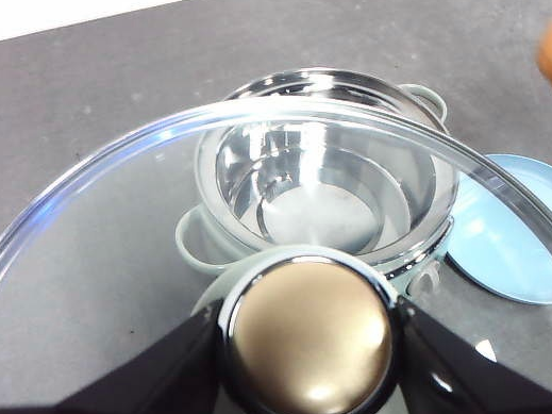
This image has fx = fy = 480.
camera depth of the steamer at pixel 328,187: 461 millimeters.
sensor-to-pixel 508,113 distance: 664 millimeters.
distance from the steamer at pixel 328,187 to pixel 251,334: 358 millimeters.
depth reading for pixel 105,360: 465 millimeters.
